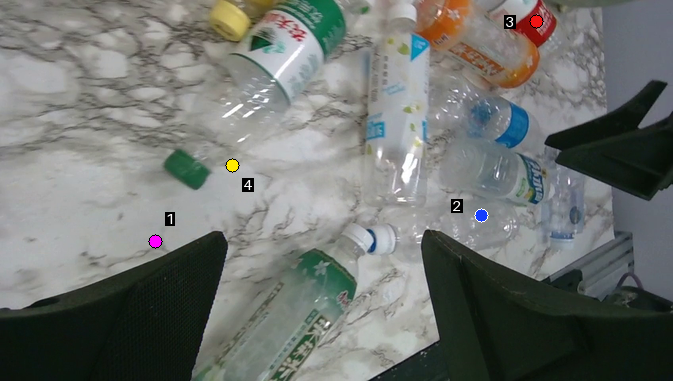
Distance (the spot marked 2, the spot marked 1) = 347 millimetres.
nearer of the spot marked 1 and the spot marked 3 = The spot marked 1.
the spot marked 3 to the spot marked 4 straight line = 424 millimetres.
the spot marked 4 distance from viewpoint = 311 millimetres.
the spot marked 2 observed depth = 411 millimetres.
